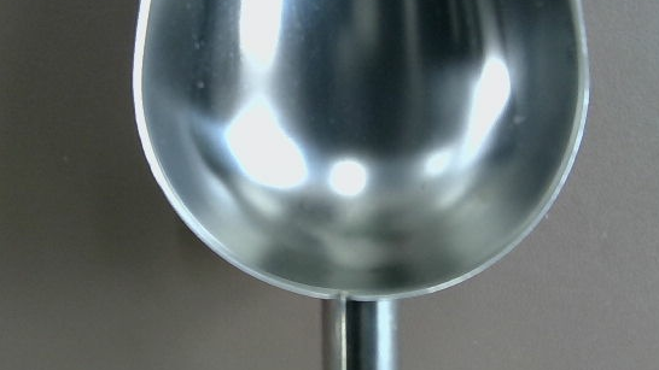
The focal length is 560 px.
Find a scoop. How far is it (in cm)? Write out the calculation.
Position in the image: (360, 74)
Edge pixels: (165, 194), (557, 194)
Size in pixels = 557 - 165 = 392 px
Actual size ≈ 8.7 cm
Distance from the camera = focal length × actual size / size in pixels = 560 × 8.7 / 392 = 12.4 cm
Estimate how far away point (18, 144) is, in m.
0.18
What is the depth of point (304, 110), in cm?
13.4
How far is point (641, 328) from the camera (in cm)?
18.3
